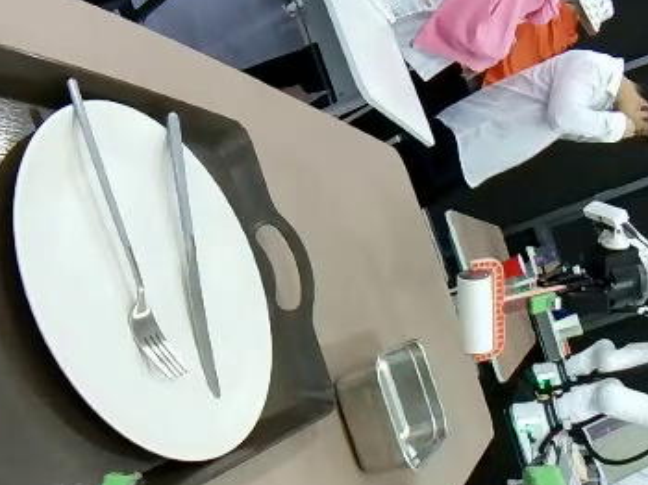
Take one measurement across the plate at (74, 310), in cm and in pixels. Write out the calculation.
Actual size ≈ 25.2 cm
Edges: (57, 112), (227, 453)
Size in pixels = √((227 − 57)² + (453 − 112)²) = 381 px
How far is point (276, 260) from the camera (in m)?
0.666
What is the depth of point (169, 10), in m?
2.520
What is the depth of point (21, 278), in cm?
35.9
